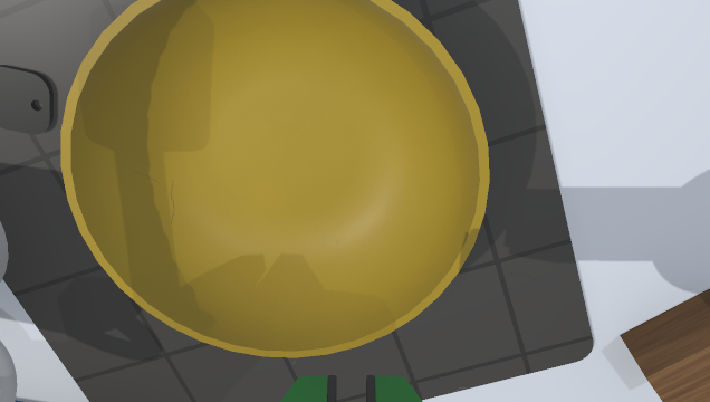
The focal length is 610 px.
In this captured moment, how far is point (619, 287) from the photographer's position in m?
0.25

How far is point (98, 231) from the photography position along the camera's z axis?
0.656 ft

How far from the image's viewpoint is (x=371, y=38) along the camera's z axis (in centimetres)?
19.2

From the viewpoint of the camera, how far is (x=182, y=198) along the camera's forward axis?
22.4cm

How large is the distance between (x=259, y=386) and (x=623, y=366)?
0.16 m

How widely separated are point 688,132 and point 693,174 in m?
0.02

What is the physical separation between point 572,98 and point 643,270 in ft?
0.27

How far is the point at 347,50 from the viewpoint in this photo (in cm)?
20.0

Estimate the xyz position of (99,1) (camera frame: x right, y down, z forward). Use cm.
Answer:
(-8.5, -6.7, 20.2)

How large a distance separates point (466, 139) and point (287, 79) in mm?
65

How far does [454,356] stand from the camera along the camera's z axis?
10.44 inches

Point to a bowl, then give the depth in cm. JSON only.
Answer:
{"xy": [275, 160], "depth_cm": 22.1}

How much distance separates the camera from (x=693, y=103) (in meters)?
0.22

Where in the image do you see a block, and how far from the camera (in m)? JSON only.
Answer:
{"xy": [698, 353], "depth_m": 0.232}

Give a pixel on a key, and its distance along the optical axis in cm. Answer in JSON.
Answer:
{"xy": [0, 96], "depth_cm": 21.3}

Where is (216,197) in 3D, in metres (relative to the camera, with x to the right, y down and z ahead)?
(-0.053, -0.001, 0.228)

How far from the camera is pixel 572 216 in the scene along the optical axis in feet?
0.78
